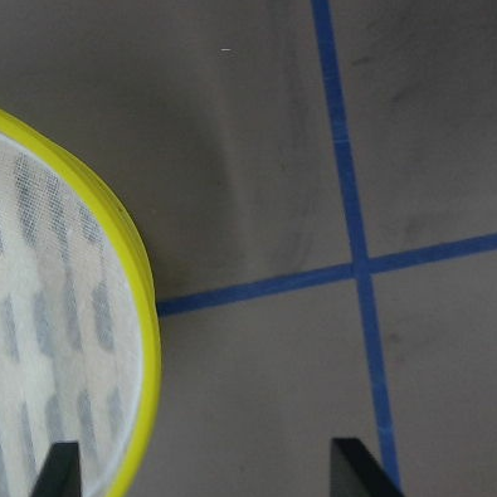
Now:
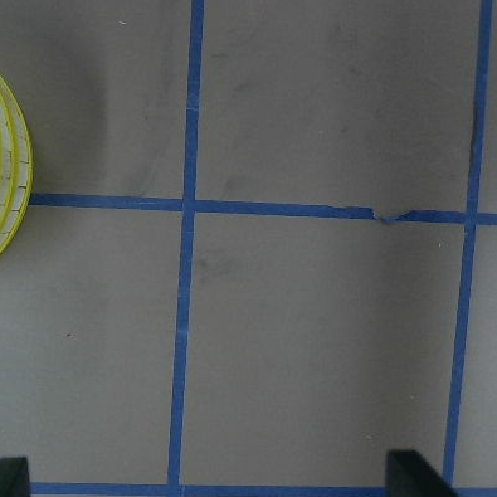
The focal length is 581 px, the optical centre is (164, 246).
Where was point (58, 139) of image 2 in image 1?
[174, 223]
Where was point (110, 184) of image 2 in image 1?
[253, 265]
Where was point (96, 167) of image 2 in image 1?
[231, 249]
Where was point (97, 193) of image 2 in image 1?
[239, 281]
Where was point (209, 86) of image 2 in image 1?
[357, 105]
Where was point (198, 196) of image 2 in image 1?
[371, 254]
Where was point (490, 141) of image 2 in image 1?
out of view
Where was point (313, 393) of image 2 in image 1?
out of view
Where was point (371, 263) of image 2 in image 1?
out of view
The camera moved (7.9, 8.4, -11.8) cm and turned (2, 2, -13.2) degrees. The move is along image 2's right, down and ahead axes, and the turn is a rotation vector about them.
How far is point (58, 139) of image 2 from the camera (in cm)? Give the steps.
In image 1: (174, 223)
Lens distortion: small
Corrected for the turn = (174, 223) rotated by (-2, -2, 13.2) degrees = (157, 244)
Shift in y = 244 - 139 = 105 px
Pixels from centre = 244 - 246 = -2 px
Depth = (focal length * move down - pixels from centre * move ahead) / shift = (581 * 8.4 - (-2) * (-11.8)) / 105 = (4880.4 - 23.6) / 105 = 4856.8 / 105 = 46.3 cm
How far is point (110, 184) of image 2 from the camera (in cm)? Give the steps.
In image 1: (253, 265)
Lens distortion: small
Corrected for the turn = (253, 265) rotated by (-2, -2, 13.2) degrees = (224, 302)
Shift in y = 302 - 184 = 118 px
Pixels from centre = 302 - 246 = 56 px
Depth = (focal length * move down - pixels from centre * move ahead) / shift = (581 * 8.4 - 56 * (-11.8)) / 118 = (4880.4 - (-660.8)) / 118 = 5541.2 / 118 = 47.0 cm
